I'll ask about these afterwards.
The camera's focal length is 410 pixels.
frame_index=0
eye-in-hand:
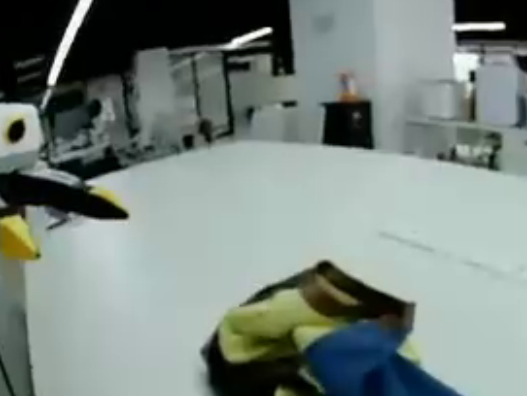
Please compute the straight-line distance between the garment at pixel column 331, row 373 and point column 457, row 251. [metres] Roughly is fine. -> Around 0.39m.
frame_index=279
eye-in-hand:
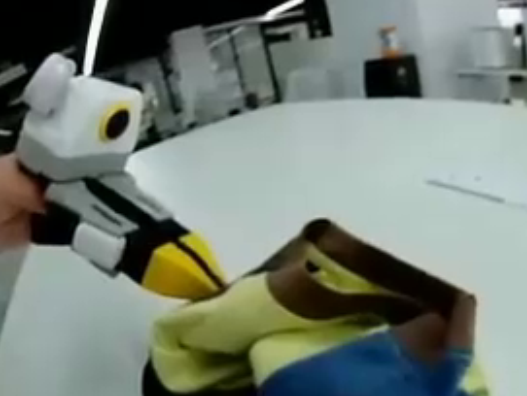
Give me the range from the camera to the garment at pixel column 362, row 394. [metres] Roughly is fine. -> Around 0.11m.
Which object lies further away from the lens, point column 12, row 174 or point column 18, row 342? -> Point column 18, row 342.
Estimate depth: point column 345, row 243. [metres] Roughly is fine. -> Around 0.20m.
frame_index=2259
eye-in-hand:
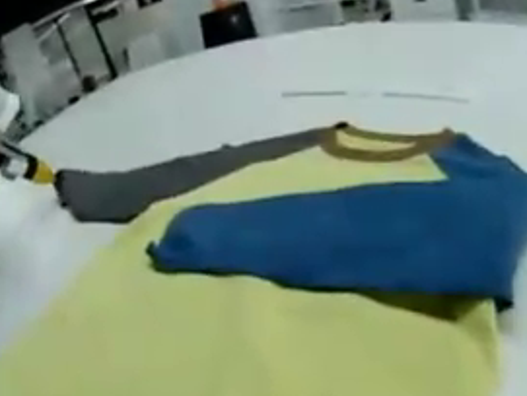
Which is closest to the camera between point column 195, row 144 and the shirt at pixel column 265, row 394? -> The shirt at pixel column 265, row 394.
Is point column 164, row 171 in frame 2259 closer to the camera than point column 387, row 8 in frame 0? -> Yes.
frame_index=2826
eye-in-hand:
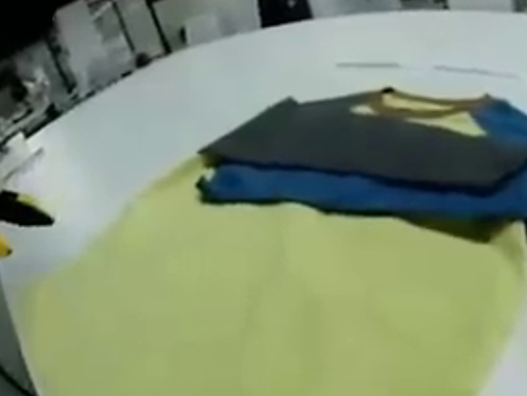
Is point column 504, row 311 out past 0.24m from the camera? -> No.
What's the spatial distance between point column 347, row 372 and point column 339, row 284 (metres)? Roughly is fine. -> Around 0.06m.
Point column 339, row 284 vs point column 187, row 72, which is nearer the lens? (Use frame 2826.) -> Point column 339, row 284.
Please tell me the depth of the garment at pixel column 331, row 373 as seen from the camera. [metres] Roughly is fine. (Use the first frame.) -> Around 0.26m.
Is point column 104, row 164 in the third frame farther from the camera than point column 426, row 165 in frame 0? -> No.
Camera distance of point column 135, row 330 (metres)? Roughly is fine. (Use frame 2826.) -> Around 0.23m.
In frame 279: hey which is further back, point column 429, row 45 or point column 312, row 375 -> Point column 429, row 45.
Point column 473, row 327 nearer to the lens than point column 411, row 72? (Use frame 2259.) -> Yes.
